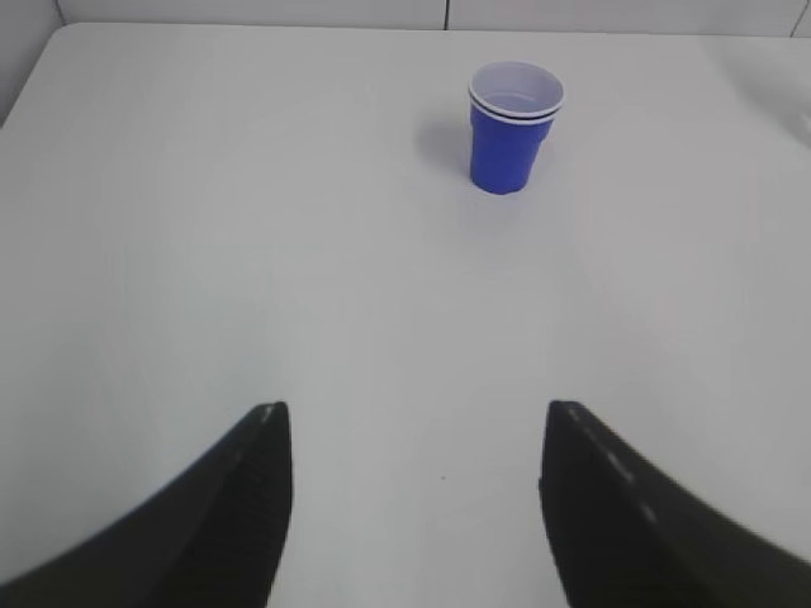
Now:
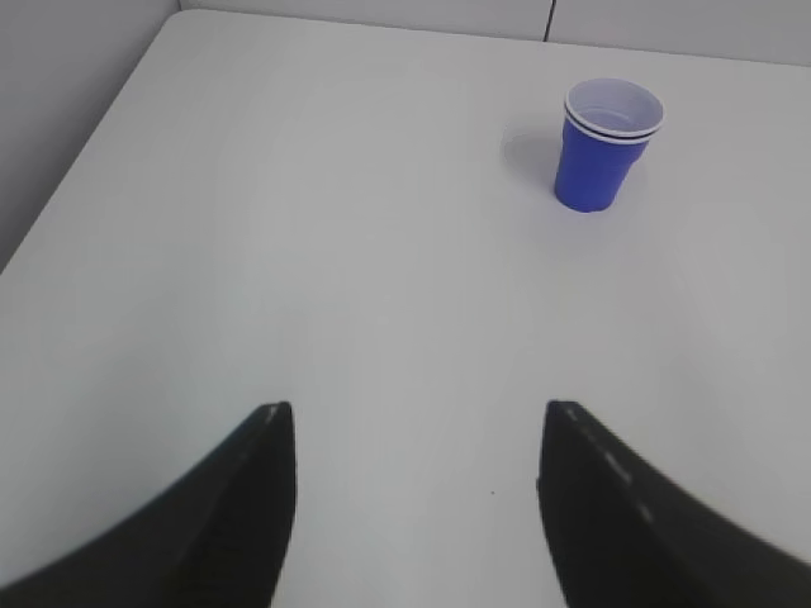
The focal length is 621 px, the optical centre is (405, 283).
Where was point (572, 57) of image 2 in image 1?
[472, 43]
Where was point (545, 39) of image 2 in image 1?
[445, 28]
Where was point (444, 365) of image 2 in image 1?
[381, 359]
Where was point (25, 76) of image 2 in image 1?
out of view
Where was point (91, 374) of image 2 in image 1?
[12, 416]
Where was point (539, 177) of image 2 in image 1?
[454, 164]
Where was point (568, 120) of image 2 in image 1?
[474, 106]
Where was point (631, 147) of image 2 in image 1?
[537, 127]
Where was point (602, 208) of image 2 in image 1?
[517, 189]
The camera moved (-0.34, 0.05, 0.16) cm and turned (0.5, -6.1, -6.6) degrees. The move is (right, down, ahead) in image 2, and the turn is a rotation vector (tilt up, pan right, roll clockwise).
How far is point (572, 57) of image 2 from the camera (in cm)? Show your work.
Same point in image 1: (472, 43)
Lens distortion: small
With the camera's turn undone = (472, 43) rotated by (-0.5, 6.1, 6.6) degrees = (567, 58)
Parallax in x = 567 − 572 = -5 px, too small to triangulate
Depth by eye ≈ 66.9 cm
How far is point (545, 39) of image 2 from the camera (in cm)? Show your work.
Same point in image 1: (445, 28)
Lens distortion: small
With the camera's turn undone = (445, 28) rotated by (-0.5, 6.1, 6.6) degrees = (541, 41)
Parallax in x = 541 − 545 = -4 px, too small to triangulate
Depth by eye ≈ 69.2 cm
